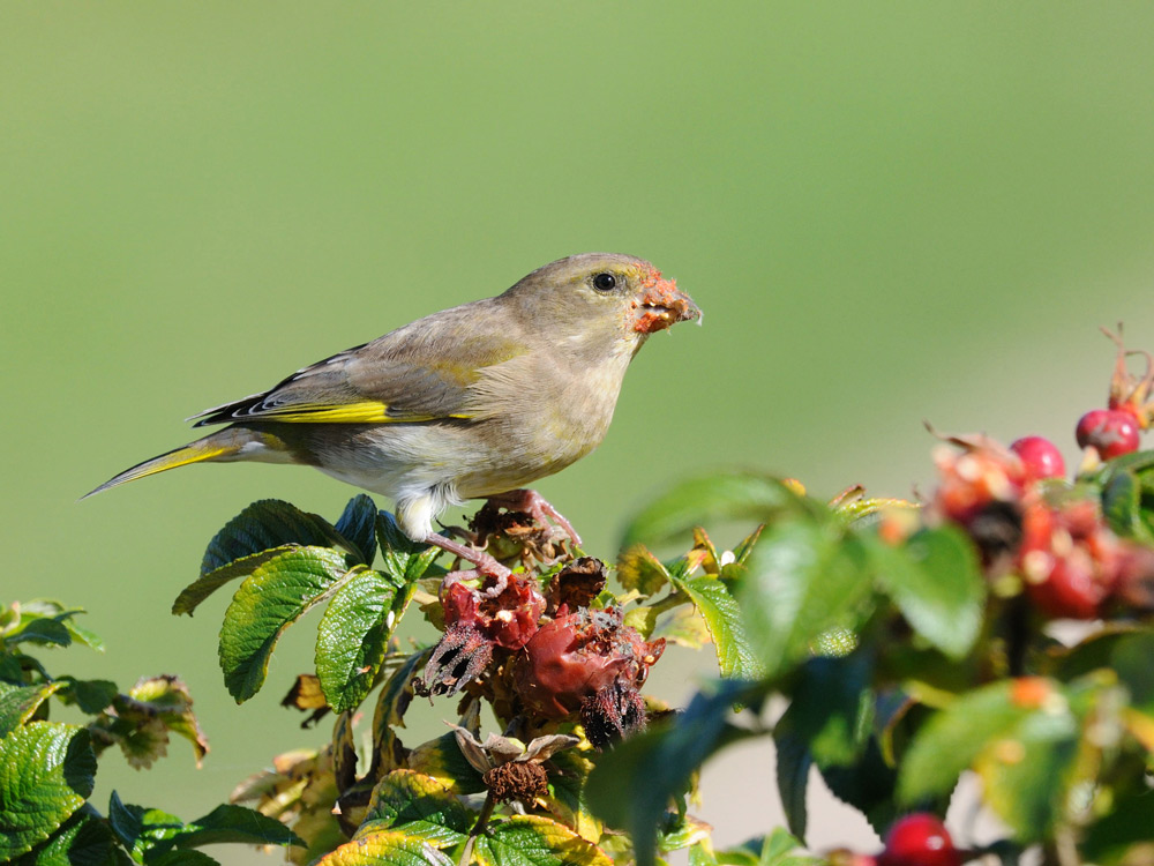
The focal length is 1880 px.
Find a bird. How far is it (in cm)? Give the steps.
Location: (458, 396)
Edges: (89, 493), (698, 318)
Span in pixels = sqrt((698 - 89)^2 + (493 - 318)^2) = 634 px
True span: about 14.7 cm
Distance from the camera = focal length * true span / span in pixels = 1880 * 14.7 / 634 = 43.6 cm
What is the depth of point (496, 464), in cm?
42.2
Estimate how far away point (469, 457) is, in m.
0.422
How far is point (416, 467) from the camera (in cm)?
42.4
